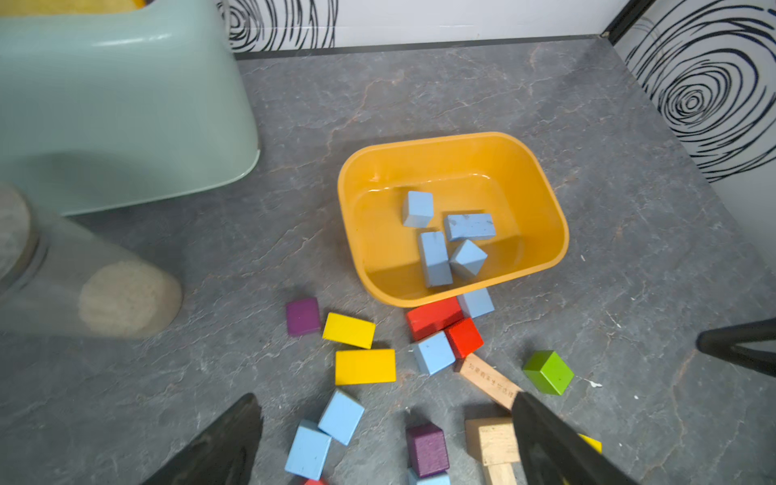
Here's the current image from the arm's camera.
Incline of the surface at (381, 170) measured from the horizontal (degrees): 83
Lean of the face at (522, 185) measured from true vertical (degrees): 8
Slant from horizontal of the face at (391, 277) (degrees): 1
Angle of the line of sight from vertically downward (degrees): 24
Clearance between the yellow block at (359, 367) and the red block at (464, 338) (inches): 2
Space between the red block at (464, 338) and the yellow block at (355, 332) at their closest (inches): 3
